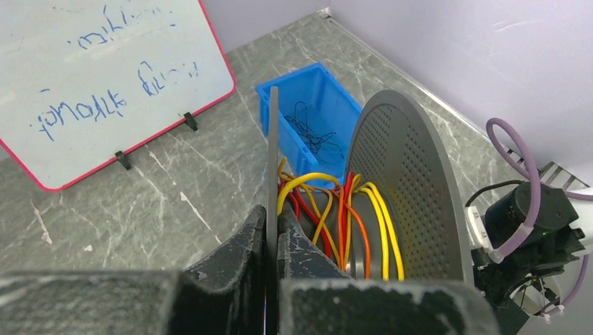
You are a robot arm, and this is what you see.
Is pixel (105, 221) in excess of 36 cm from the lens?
Yes.
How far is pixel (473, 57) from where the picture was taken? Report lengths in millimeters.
758 mm.
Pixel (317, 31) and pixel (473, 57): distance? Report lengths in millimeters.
399 mm.
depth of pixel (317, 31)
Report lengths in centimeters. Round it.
93 cm.
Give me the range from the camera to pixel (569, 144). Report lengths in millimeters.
704 mm.
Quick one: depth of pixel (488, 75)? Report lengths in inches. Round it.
30 in.
